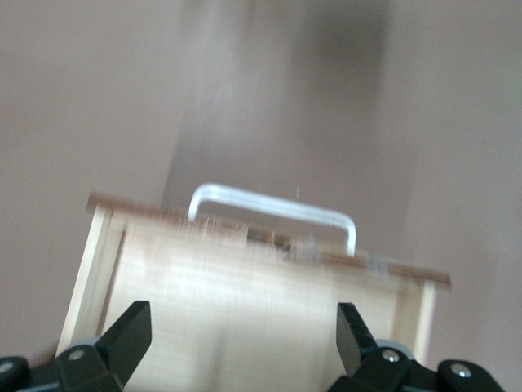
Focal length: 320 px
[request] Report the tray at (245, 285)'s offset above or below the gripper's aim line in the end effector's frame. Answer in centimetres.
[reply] 3.6 down
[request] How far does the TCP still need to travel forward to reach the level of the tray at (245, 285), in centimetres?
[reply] 14.7
